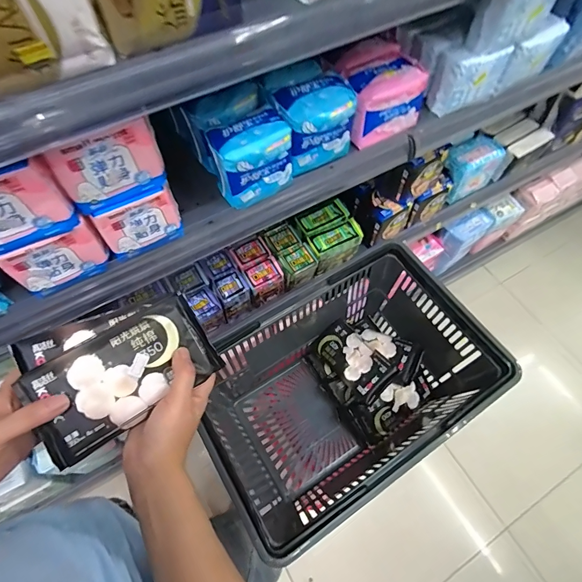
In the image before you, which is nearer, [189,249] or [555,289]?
[189,249]

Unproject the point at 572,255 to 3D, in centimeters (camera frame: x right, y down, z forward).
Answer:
(122.6, -15.3, 157.5)

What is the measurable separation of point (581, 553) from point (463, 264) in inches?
35.75

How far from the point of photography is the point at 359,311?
0.806 m

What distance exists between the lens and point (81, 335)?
361mm

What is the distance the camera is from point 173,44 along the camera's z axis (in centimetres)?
32.0

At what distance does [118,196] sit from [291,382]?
20.63 inches

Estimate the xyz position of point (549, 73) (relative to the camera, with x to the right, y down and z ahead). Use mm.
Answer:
(478, -402, 667)

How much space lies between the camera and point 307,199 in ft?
1.895

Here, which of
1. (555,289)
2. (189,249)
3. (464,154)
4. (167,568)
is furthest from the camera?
(555,289)

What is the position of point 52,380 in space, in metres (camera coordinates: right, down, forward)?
(-0.213, 0.080, 0.322)

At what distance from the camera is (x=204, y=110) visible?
494 mm

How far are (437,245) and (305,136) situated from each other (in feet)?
2.305

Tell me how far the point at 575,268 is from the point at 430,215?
1.109 m

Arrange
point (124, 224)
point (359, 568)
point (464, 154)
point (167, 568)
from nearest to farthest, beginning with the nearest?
point (167, 568), point (124, 224), point (464, 154), point (359, 568)

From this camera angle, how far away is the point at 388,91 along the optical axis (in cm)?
52.2

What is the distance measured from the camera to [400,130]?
59.3cm

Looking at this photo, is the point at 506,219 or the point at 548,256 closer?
the point at 506,219

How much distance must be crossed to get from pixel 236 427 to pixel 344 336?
28.5 cm

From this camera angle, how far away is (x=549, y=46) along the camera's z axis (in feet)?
1.941

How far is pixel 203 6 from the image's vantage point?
12.02 inches

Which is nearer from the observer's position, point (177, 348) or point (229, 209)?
point (177, 348)

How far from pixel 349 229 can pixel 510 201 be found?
2.154ft
